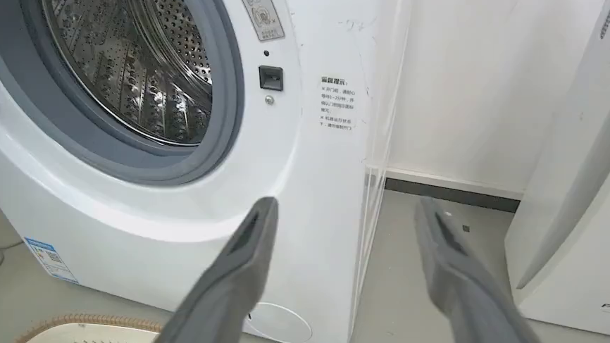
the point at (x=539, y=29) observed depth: 65.4 centimeters.
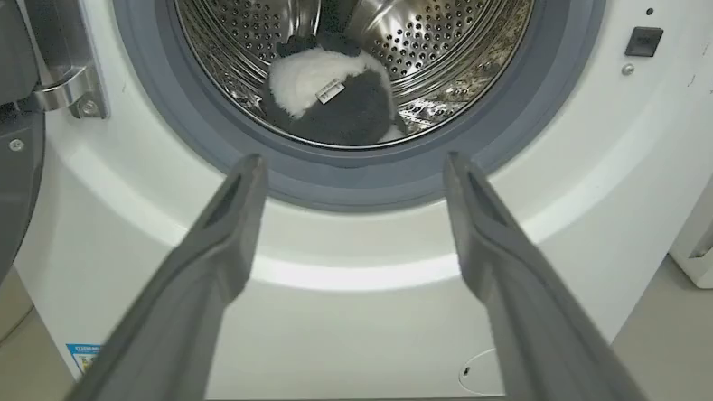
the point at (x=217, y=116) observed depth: 37.7 centimeters.
